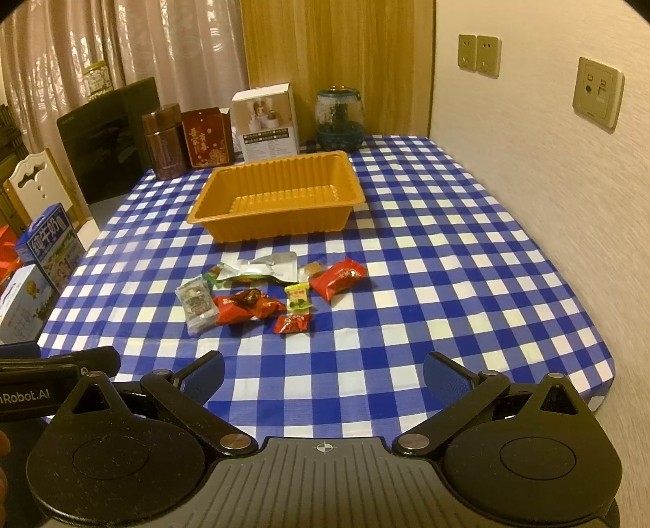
Relative to the camera, point 408,112 sits at a depth of 76.6 centimetres.
The distance between the camera and point 287,250 comes out to 46.1 centimetres.
The distance from point 509,84 to point 304,144 is 55.8 centimetres.
Of the two, point 304,144 and point 436,239, the one nearest the camera is point 436,239.
